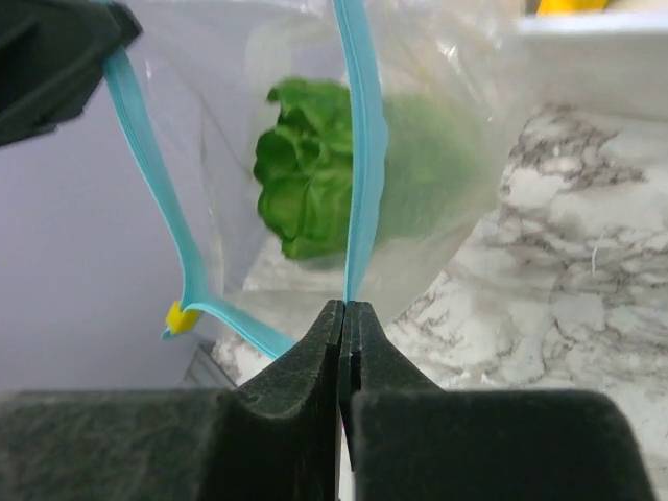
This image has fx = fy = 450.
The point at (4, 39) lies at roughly 18.6cm from the camera.
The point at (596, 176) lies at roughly 37.4cm from the camera.
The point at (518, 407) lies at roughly 3.2cm from the camera.
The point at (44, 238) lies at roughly 64.7cm from the camera.
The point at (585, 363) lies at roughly 32.7cm from the camera.
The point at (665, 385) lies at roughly 28.4cm from the camera.
